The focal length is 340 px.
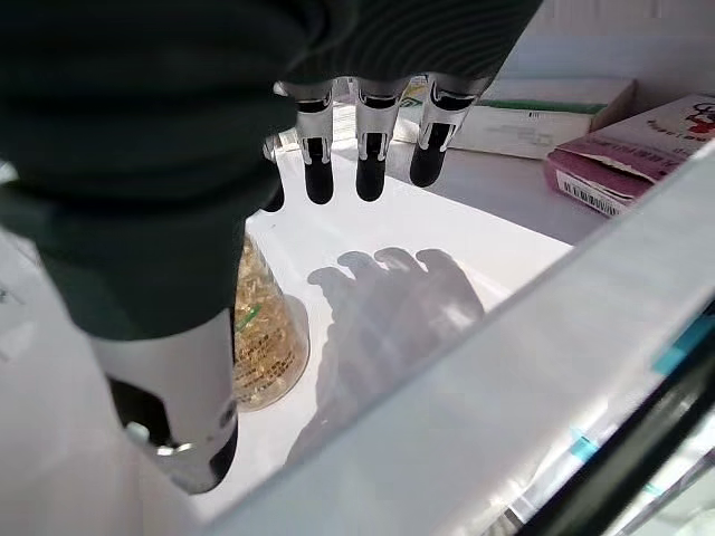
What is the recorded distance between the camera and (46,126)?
0.04 meters

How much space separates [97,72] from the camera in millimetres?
36

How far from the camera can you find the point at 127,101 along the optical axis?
0.127ft

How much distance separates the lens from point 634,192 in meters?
0.17

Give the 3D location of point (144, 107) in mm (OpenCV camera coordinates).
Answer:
(-24, -19, 39)

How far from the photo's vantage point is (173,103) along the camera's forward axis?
41 mm

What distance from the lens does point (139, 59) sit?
3.7 cm

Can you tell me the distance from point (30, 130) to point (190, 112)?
16 mm

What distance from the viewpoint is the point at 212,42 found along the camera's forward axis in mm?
41

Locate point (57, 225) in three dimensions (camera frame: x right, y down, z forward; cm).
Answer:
(-3.5, -0.6, 4.2)

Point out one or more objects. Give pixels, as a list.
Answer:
- white-green box (535, 113)
- pink box (627, 151)

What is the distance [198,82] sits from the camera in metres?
0.04
